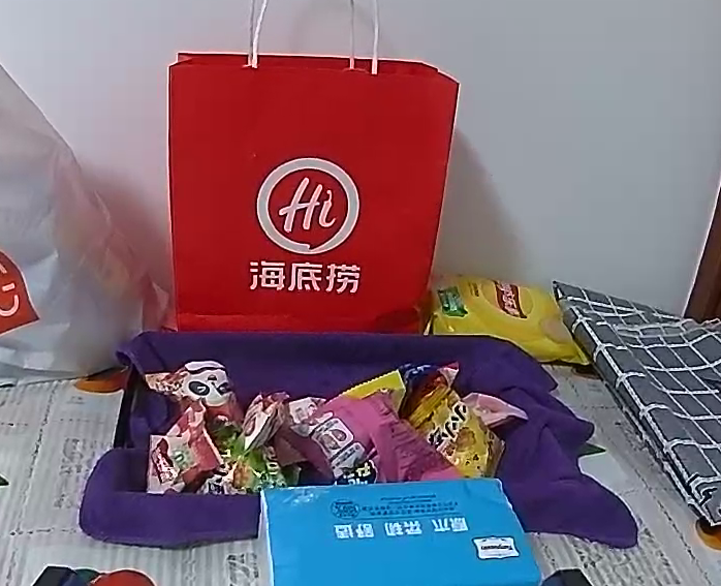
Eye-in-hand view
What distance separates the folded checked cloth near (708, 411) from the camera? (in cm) Around 57.1 centimetres.
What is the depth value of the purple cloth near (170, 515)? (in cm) Around 36.7 centimetres.
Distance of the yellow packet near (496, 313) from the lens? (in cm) Around 64.2 centimetres.
